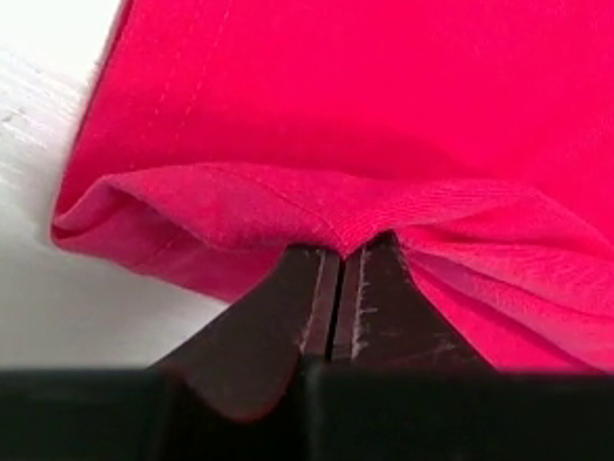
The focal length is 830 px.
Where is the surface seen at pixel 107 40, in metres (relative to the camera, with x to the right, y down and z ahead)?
(-0.040, -0.039, 0.168)

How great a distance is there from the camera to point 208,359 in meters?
0.085

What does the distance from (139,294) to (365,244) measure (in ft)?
0.256

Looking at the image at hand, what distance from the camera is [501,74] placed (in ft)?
0.666

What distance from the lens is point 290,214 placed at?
0.504ft

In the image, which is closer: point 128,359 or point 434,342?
point 434,342

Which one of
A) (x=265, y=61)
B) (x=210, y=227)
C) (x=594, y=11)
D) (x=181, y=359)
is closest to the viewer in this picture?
(x=181, y=359)

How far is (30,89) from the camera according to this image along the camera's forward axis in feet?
0.546

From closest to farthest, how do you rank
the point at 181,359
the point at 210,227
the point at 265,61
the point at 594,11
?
the point at 181,359 → the point at 210,227 → the point at 265,61 → the point at 594,11

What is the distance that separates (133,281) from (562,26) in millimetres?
123

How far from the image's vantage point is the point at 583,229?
22.3 cm

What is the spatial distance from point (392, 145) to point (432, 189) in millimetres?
14

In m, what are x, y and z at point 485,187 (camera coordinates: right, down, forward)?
(0.046, -0.011, 0.207)

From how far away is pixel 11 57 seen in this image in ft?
0.535

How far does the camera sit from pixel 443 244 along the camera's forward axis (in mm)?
198

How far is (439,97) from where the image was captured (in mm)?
199

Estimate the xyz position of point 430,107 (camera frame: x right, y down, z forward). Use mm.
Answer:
(31, -30, 200)

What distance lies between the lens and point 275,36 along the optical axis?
0.589 feet

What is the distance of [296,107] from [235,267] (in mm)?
38

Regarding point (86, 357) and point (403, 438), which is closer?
point (403, 438)

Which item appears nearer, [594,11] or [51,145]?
[51,145]

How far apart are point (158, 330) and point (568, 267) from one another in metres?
0.109

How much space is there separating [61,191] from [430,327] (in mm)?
105
